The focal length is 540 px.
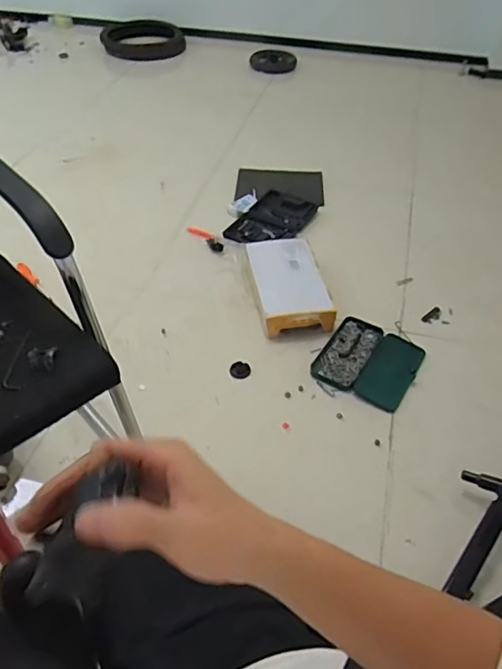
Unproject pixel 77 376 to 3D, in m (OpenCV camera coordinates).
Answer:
(-0.266, 0.064, 0.824)

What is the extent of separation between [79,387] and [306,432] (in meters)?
0.635

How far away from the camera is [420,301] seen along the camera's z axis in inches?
60.54

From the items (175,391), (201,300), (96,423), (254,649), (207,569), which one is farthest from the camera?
(201,300)

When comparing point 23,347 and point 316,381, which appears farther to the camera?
point 316,381

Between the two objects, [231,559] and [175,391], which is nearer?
[231,559]

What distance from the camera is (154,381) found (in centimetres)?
142.3

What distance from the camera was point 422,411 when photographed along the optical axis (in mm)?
1308

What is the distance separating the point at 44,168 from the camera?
1882 millimetres

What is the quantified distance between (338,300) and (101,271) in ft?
2.324

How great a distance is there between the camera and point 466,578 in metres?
1.014

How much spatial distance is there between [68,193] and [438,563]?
155.9 cm

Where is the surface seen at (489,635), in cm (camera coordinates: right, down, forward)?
(15.7, 19.8, 35.4)

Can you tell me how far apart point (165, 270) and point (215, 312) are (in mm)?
241

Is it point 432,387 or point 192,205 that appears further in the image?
point 192,205

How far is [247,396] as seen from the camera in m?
1.370

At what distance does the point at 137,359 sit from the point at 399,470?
0.731 m

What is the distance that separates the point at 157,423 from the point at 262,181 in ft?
3.499

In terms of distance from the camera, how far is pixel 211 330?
4.936 feet

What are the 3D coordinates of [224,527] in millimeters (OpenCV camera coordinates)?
(-15, 109, 303)

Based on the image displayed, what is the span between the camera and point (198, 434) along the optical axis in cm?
134.3

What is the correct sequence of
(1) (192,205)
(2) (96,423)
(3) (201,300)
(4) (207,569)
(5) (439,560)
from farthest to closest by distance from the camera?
1. (1) (192,205)
2. (3) (201,300)
3. (2) (96,423)
4. (5) (439,560)
5. (4) (207,569)

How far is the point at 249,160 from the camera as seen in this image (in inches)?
91.71
